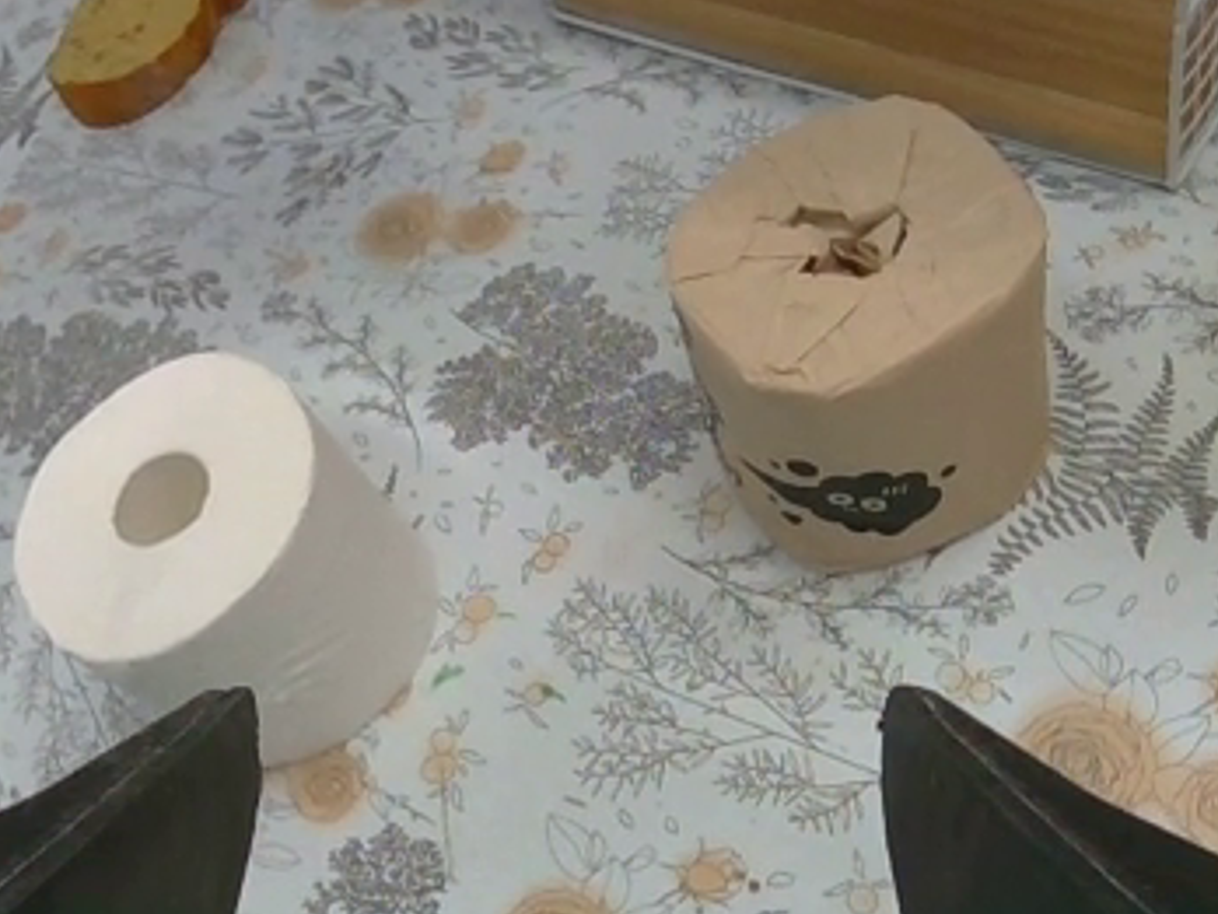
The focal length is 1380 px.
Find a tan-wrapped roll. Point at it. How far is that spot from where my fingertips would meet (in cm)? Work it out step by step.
Where the fingertips would meet: at (566, 721), depth ~ 14.9 cm
Tan-wrapped roll: at (862, 264), depth ~ 39.2 cm
Forward = object depth - fingertip depth = 39.2 - 14.9 = 24.3 cm
Right of the fingertips ~ 8.2 cm
Down from the fingertips ~ -9.9 cm
Straight-line distance = sqrt(forward**2 + right**2 + down**2) = sqrt(24.3**2 + 8.2**2 + (-9.9)**2) = 27.5 cm
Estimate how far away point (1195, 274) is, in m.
0.476
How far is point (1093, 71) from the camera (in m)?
0.515
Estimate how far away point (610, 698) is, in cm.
47.0
